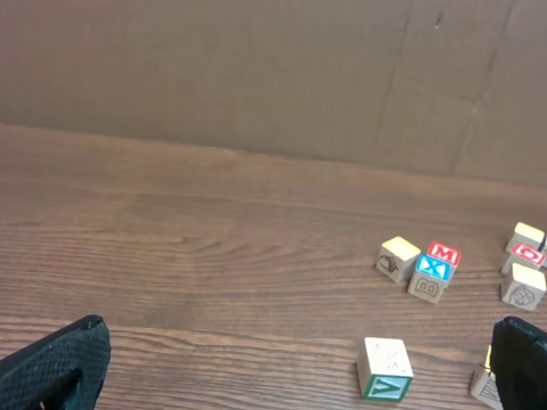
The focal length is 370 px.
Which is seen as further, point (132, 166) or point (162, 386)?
point (132, 166)

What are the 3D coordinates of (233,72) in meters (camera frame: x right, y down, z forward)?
(-0.061, -0.202, 0.567)

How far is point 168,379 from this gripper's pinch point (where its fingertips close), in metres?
0.199

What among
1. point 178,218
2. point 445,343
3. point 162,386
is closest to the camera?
point 162,386

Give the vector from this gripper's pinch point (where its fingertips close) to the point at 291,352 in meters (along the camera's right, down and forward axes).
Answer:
(0.009, 0.080, 0.190)

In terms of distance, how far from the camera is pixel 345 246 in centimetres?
41.2

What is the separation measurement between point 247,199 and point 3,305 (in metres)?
0.266

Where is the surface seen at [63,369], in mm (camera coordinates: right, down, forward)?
(-43, 34, 78)

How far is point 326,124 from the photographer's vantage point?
596mm

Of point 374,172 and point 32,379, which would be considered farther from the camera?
point 374,172

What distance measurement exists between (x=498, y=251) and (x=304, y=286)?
0.850 ft

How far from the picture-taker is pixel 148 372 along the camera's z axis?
261 millimetres

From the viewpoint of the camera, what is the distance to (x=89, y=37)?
0.560m

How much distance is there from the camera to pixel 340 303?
13.19 inches

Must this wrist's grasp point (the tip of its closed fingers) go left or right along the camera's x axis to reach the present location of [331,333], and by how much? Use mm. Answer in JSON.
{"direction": "right", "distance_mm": 43}

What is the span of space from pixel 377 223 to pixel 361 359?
0.223 m

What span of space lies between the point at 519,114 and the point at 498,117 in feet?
0.110

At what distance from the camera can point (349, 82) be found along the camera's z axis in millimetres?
562

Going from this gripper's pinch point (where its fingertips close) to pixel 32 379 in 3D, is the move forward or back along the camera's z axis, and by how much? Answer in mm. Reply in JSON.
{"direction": "back", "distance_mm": 26}

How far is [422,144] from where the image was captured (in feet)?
1.980

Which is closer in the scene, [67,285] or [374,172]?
[67,285]

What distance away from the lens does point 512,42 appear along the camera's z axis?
52.2cm

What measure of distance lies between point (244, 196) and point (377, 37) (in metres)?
0.303

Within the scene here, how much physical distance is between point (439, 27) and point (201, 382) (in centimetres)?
54.2

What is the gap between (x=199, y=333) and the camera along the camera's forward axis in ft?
0.962

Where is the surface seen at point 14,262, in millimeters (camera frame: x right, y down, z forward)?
(-229, 51, 340)

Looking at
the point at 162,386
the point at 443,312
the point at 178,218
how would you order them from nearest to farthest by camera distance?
the point at 162,386 → the point at 443,312 → the point at 178,218
